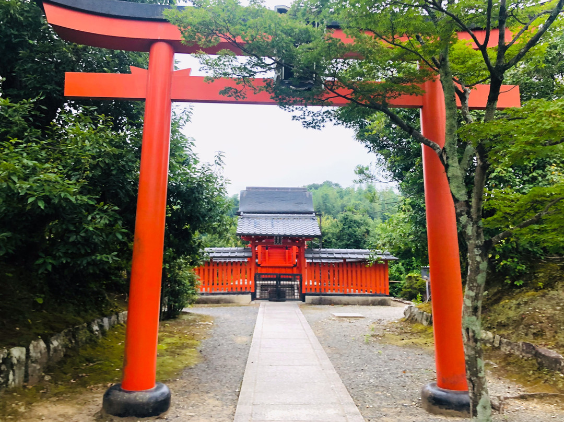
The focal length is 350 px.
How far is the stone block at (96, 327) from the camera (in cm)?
527.0
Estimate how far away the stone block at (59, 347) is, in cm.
418.4
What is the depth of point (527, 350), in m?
4.76
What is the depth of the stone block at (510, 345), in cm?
510.5
